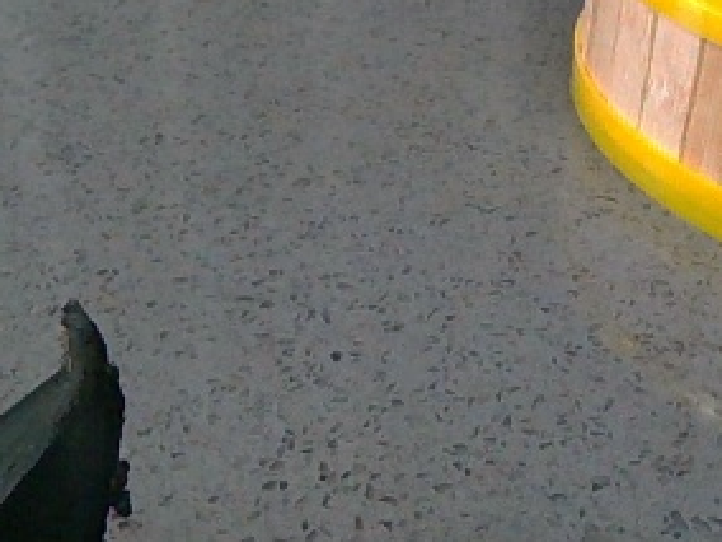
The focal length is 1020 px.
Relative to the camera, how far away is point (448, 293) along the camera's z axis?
0.245 m

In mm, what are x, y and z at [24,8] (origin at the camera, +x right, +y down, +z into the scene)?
(-125, -98, 382)

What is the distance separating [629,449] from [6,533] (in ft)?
0.493

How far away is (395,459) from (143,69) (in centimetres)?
18.8

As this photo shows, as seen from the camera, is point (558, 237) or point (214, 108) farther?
point (214, 108)

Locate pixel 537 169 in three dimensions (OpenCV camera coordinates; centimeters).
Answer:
(5.1, -3.0, 29.1)

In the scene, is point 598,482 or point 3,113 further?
point 3,113

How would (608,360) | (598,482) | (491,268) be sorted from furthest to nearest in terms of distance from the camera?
1. (491,268)
2. (608,360)
3. (598,482)

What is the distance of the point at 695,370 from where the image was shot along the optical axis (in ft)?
0.735

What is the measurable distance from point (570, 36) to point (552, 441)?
203 mm

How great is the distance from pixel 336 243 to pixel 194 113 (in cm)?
8.3

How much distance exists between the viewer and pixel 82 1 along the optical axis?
389 millimetres

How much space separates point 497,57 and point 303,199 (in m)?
0.112

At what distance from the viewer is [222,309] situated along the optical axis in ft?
0.794

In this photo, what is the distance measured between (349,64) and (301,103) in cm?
3.2

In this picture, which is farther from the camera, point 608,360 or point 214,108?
point 214,108

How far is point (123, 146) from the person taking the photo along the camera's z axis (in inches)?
11.84

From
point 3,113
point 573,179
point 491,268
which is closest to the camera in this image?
point 491,268

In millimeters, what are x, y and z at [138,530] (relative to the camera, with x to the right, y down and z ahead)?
(-40, 47, 195)

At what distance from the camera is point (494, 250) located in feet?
0.852

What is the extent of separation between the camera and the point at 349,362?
227 millimetres

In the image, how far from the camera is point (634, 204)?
27.5cm

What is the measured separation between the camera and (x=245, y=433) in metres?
0.212
